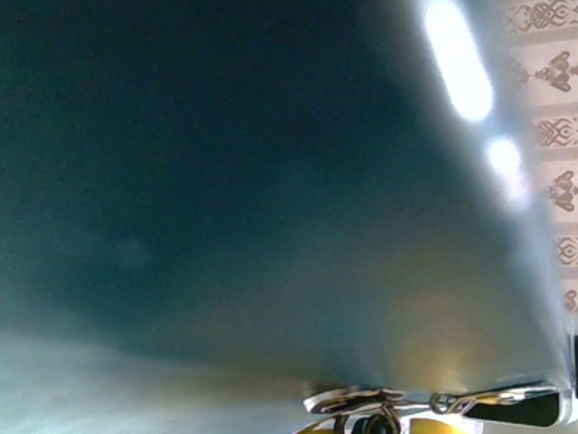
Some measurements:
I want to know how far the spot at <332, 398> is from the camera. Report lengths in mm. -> 90 millimeters
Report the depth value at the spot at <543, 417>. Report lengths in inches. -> 7.0 inches
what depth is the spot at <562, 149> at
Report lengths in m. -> 0.642 meters
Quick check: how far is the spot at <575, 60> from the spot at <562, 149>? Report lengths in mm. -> 105 millimeters
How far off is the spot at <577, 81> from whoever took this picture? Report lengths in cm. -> 63.6 centimeters
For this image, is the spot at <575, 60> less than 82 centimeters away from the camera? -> yes
